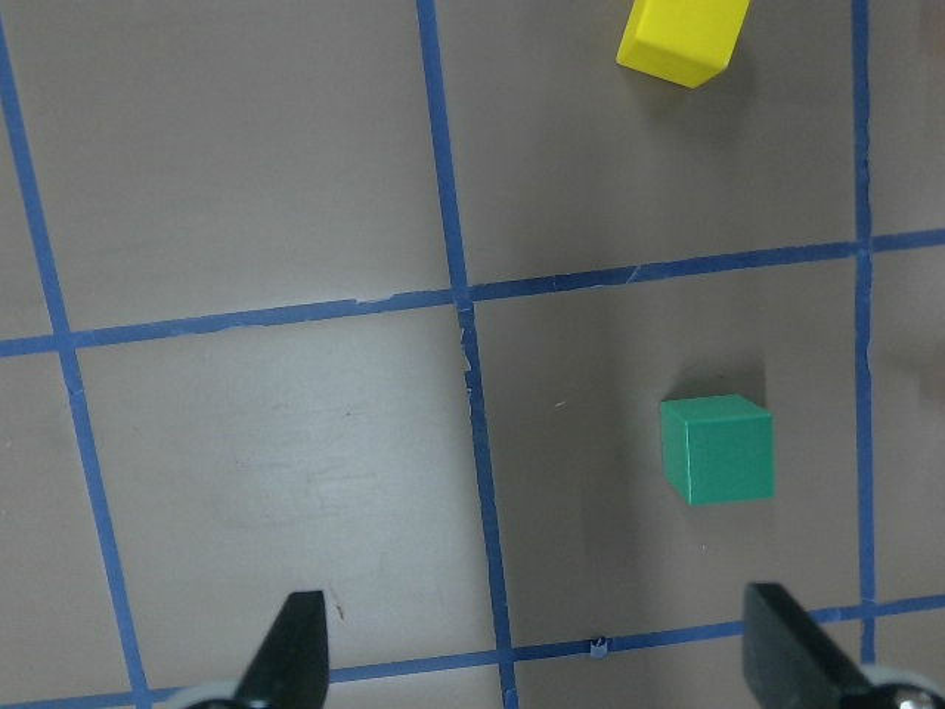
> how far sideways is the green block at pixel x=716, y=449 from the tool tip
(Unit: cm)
right by 11.8 centimeters
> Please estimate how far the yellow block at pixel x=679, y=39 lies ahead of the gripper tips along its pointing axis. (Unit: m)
around 0.205 meters
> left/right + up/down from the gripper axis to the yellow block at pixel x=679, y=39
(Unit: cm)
right by 8.7 centimeters, up by 19.4 centimeters
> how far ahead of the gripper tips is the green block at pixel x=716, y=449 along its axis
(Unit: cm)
around 21.8 centimeters
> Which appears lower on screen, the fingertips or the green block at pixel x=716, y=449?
the fingertips
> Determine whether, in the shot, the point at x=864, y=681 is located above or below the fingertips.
below
